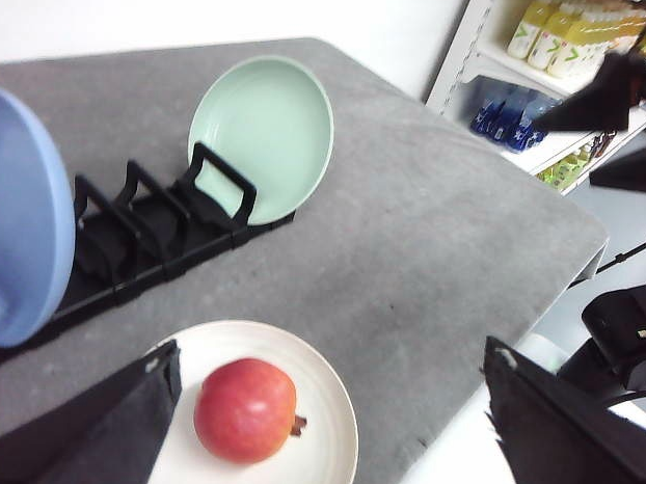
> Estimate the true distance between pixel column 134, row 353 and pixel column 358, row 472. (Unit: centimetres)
Looks like 22.7 centimetres.
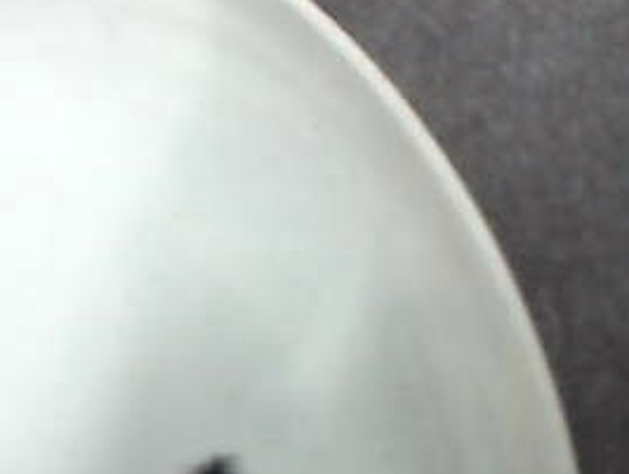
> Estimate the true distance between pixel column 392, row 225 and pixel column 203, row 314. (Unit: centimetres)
Looks like 3.9 centimetres.
